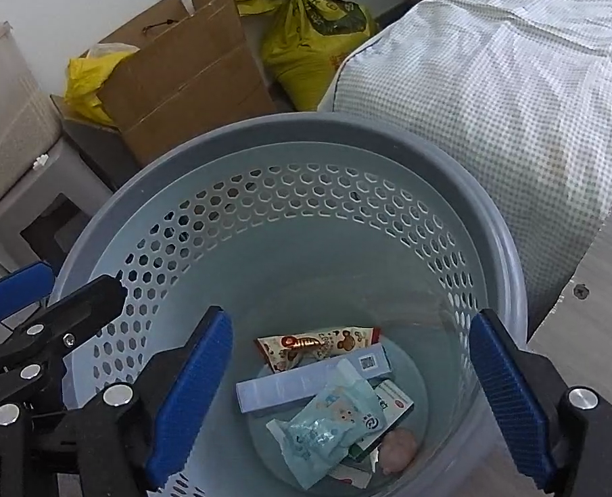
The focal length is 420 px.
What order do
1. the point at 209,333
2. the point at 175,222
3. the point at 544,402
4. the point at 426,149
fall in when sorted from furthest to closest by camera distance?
1. the point at 175,222
2. the point at 426,149
3. the point at 209,333
4. the point at 544,402

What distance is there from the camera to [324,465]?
1.076 feet

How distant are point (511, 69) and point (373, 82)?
170 mm

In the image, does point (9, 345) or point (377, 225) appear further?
point (377, 225)

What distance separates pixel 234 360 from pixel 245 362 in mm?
15

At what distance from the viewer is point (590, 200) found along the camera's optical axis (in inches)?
11.93

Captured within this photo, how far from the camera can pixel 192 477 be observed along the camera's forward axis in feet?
0.79

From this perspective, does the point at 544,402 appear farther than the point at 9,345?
No

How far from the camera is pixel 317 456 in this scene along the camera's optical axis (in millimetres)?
331

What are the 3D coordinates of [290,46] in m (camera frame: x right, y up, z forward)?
(-0.059, 0.615, 1.172)

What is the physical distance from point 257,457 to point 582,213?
1.277 feet

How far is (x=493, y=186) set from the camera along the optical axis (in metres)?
0.37

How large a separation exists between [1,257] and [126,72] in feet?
2.41

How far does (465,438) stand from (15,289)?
212 mm

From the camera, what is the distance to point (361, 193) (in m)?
0.29

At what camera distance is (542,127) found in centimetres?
34.8

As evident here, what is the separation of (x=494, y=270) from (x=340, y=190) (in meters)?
0.15

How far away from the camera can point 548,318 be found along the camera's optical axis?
17.0 cm

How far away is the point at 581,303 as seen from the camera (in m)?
0.17

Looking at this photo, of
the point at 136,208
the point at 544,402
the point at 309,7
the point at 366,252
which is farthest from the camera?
the point at 309,7

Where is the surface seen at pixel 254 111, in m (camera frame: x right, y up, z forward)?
(-0.145, 0.368, 1.083)

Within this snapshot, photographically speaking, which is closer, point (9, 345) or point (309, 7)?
point (9, 345)

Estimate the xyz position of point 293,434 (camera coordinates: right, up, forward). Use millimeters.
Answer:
(-15, -167, 346)
